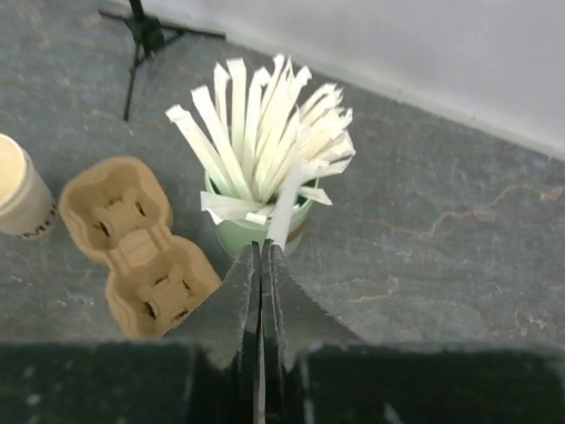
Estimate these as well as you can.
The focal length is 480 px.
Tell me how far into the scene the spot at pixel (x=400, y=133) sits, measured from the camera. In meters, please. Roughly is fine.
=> 0.64
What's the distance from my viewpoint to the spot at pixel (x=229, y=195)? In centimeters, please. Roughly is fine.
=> 45
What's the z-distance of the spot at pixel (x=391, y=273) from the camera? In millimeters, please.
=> 575
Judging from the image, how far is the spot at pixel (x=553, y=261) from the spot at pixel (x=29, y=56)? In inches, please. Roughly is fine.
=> 29
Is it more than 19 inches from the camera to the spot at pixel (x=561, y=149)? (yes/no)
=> yes
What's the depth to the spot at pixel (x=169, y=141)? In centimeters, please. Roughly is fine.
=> 62
